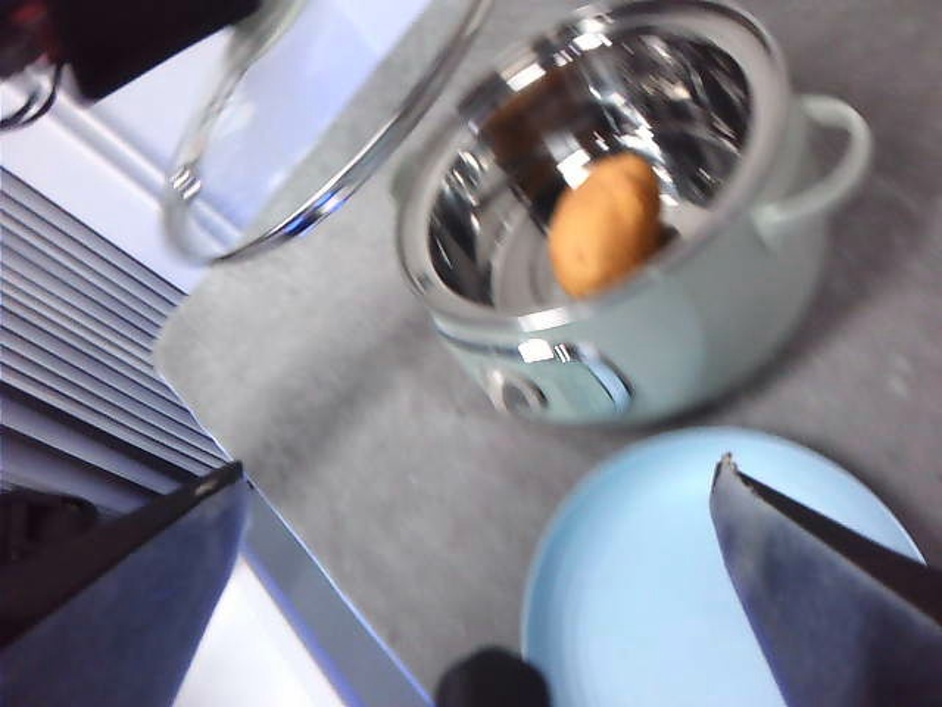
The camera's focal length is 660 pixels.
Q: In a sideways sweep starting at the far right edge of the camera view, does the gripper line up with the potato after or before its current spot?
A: before
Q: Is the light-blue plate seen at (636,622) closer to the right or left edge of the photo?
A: right
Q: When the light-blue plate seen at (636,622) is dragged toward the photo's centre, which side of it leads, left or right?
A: left
